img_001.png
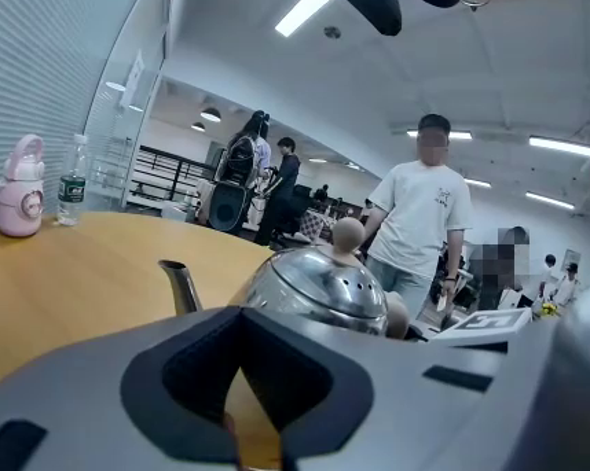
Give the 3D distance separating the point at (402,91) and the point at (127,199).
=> roughly 5.42 metres
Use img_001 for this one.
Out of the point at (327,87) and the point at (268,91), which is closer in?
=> the point at (268,91)
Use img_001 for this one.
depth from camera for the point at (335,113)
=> roughly 4.00 metres
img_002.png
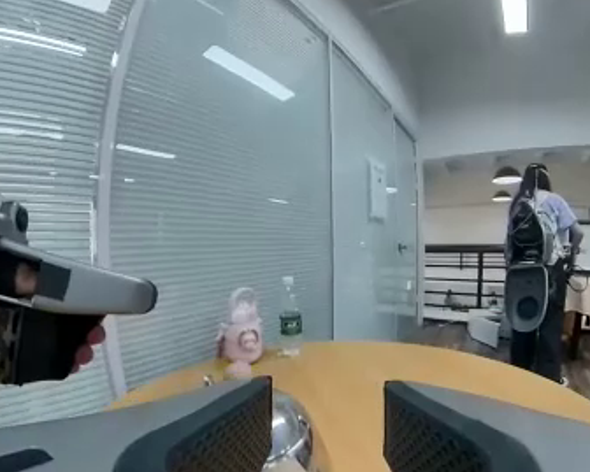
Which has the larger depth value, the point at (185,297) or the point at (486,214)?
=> the point at (486,214)
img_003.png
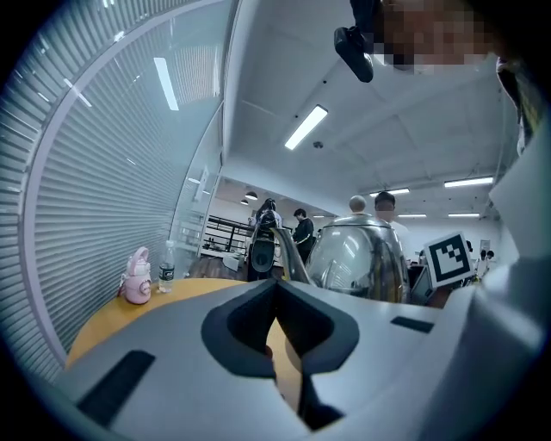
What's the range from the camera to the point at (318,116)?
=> roughly 1.57 metres
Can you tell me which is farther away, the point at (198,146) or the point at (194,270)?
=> the point at (194,270)
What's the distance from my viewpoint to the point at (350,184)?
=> roughly 4.81 metres
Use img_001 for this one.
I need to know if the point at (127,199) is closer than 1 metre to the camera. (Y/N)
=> N
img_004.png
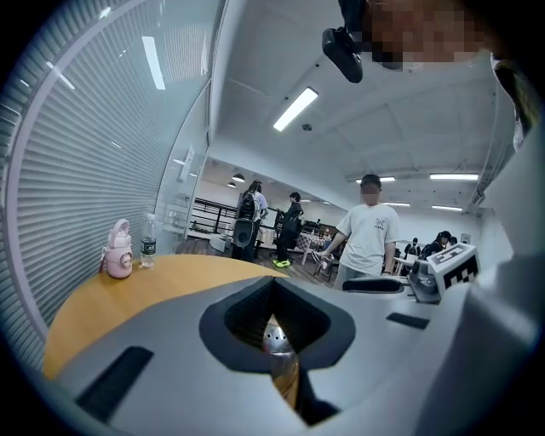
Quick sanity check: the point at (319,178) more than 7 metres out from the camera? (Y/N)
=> N
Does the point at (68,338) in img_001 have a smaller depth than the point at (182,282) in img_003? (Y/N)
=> Y
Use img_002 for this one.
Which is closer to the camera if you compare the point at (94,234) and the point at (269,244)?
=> the point at (94,234)
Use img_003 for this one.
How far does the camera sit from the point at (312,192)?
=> roughly 4.15 metres
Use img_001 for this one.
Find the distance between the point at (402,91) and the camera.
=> roughly 3.51 metres
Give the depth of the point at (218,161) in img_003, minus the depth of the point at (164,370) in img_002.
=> 1.55 metres
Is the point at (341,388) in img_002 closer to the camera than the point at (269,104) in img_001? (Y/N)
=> Y
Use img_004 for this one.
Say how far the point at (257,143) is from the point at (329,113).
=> roughly 2.04 metres
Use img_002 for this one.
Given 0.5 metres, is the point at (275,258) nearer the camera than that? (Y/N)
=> N
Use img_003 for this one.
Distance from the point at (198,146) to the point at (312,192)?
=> roughly 3.64 metres
